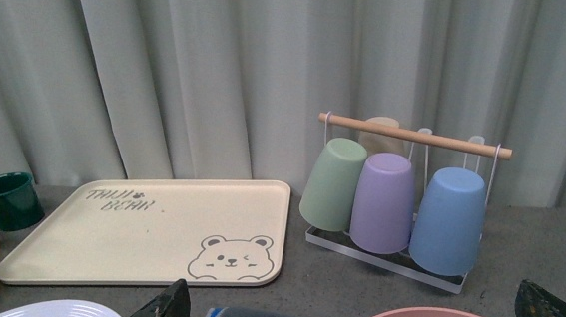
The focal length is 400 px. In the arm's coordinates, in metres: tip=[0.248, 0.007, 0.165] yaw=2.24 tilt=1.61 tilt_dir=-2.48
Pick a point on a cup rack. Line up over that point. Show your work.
Cup rack: at (423, 138)
Where the gripper would land: below the image
Gap right in the image ≈ 0.133 m
Gap up in the image ≈ 0.411 m
Image right, in the arm's axes = (cos(yaw), sin(yaw)) = (cos(2.24), sin(2.24)) = (-0.620, 0.784)
Image up, in the arm's axes = (-sin(yaw), cos(yaw)) = (-0.784, -0.620)
Move = gap right × image right + gap up × image up = 0.133 × (-0.620, 0.784) + 0.411 × (-0.784, -0.620) = (-0.405, -0.151) m
New position = tip + move = (0.248, 0.007) + (-0.405, -0.151) = (-0.157, -0.144) m
Distance to move = √((-0.405)² + (-0.151)²) = 0.432 m
Lined up already (within 0.02 m)? 0.432 ≥ 0.02, so no
